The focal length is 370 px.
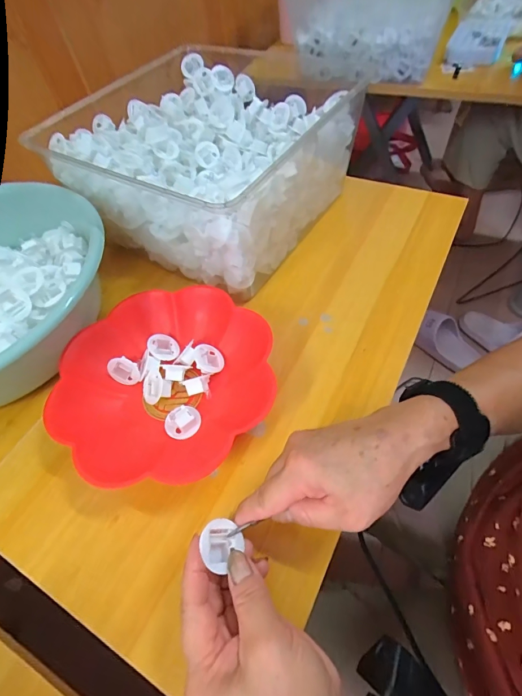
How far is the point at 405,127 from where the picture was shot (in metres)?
1.225

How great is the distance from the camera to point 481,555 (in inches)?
11.00

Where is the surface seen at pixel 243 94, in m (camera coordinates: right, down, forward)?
(-0.023, -0.340, 0.493)

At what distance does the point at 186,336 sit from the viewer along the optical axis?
0.394 meters

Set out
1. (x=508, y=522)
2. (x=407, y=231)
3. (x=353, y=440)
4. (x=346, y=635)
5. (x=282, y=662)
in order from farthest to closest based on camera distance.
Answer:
(x=407, y=231) > (x=346, y=635) > (x=508, y=522) > (x=353, y=440) > (x=282, y=662)

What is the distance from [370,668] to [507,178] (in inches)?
54.82

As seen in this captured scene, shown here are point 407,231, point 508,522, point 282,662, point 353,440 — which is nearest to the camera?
point 282,662

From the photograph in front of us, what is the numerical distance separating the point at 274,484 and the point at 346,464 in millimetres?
48

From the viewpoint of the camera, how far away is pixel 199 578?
228 mm

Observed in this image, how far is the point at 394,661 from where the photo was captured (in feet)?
0.736

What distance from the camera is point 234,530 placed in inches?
10.16

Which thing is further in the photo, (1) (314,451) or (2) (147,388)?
(2) (147,388)

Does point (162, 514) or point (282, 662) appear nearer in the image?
point (282, 662)

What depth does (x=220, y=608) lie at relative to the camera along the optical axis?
23.7 cm

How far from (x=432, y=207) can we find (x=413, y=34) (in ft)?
1.126

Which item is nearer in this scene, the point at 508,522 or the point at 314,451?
the point at 314,451

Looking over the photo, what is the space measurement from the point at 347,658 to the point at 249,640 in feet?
0.601

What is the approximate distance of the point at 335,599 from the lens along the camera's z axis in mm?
381

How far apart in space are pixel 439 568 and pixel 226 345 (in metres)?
0.345

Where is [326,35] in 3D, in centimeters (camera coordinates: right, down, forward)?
(11.3, -54.2, 63.9)

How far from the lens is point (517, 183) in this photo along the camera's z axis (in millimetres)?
1204

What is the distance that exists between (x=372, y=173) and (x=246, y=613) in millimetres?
1317

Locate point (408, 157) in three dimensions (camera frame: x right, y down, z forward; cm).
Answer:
(51.1, -65.8, 127.3)
